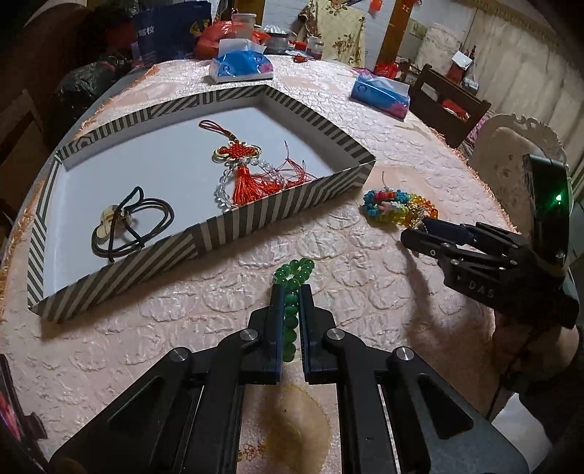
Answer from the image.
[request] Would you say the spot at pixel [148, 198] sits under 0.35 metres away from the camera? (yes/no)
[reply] yes
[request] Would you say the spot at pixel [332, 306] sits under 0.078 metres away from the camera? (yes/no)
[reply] no
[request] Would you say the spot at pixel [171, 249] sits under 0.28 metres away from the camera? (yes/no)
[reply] yes
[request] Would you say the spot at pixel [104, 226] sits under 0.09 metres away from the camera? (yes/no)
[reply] no
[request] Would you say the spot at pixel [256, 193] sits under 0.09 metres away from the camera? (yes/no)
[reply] no
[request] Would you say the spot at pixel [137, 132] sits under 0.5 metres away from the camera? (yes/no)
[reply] yes
